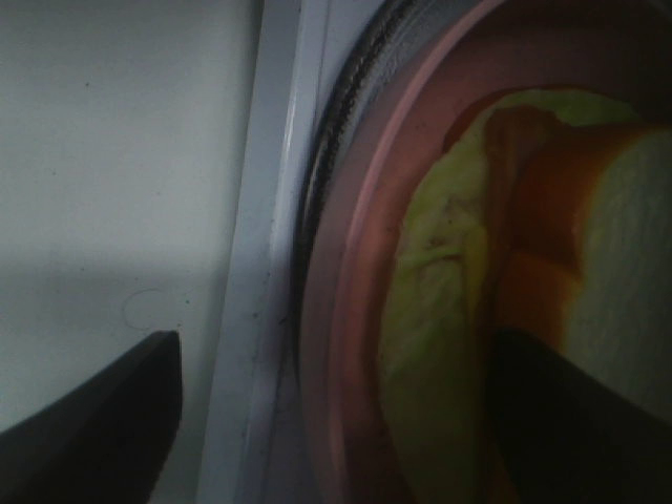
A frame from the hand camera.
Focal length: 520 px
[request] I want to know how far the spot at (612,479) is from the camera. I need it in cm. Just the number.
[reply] 7.4
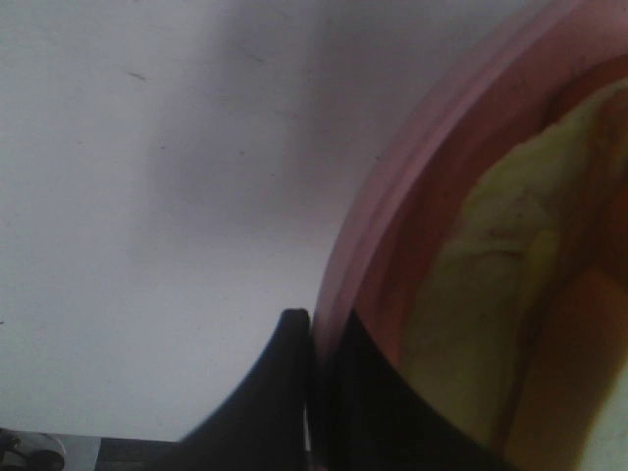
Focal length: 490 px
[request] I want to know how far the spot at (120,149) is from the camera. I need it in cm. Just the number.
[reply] 18.5
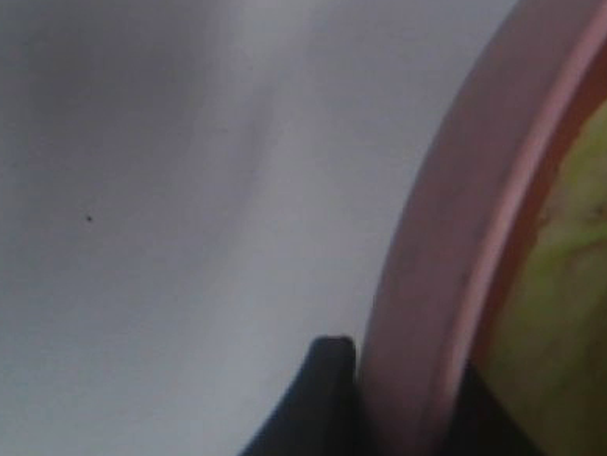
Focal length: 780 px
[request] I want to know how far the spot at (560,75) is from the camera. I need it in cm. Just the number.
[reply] 8.0
